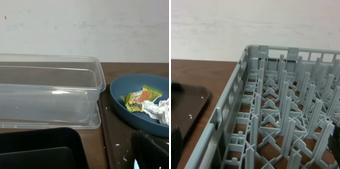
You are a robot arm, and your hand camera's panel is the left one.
the black tray at x=30, y=150 lateral displacement from the fingertips - left by 6.0 centimetres
the black tray at x=30, y=150 along-axis offset from the gripper tips - 12.0 centimetres
the black tray at x=30, y=150 up/down offset (gripper frame) - down by 15.2 centimetres
